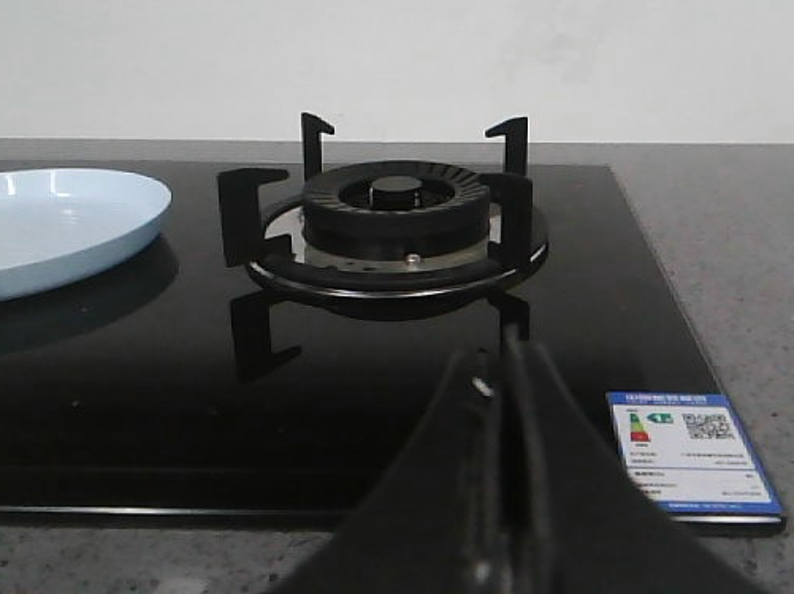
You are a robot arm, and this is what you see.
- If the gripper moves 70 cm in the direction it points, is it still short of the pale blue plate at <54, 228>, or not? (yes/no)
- No.
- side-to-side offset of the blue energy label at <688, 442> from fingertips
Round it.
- 0.07 m right.
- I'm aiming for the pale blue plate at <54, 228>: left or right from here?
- Left.
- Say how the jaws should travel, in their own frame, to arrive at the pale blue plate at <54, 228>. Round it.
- 0.26 m left / 0.11 m down / 0.33 m forward.
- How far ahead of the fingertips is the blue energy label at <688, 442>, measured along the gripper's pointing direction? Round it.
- Approx. 0.13 m.
